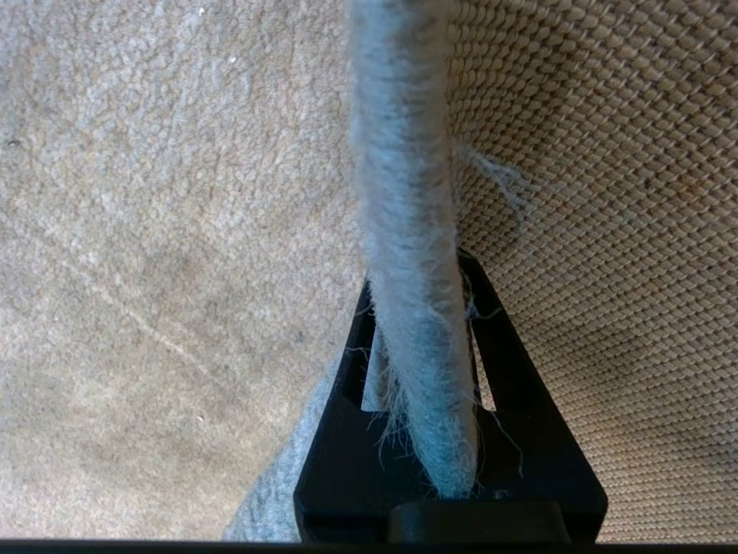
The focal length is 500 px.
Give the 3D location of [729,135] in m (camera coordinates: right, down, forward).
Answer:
(0.101, -0.040, 0.132)

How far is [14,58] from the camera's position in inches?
6.74

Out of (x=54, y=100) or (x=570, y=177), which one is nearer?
(x=570, y=177)

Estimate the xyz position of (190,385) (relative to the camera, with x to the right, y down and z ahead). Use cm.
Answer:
(-8.7, 5.2, 24.1)

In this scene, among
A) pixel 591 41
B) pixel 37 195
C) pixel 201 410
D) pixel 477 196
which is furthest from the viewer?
pixel 201 410

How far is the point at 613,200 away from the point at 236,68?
0.430 ft

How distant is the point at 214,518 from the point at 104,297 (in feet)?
0.529

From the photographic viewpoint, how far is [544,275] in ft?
0.538

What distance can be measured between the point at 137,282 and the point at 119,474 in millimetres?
137

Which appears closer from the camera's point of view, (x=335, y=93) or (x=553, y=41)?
(x=553, y=41)

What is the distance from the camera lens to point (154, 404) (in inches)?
9.81

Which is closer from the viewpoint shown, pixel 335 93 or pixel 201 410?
pixel 335 93

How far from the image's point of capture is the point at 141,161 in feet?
0.613

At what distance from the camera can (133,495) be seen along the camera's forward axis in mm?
290

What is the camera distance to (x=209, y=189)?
189mm

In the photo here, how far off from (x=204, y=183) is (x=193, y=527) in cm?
22.8

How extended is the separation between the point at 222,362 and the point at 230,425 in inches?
1.68

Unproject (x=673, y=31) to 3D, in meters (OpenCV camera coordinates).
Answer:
(0.079, -0.064, 0.123)

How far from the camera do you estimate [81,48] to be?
16.9 centimetres

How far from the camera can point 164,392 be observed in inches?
9.60

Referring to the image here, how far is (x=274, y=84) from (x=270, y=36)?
1.5cm

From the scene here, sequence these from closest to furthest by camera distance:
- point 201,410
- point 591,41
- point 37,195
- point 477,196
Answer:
point 591,41 → point 477,196 → point 37,195 → point 201,410

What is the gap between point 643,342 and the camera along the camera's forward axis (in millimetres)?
165
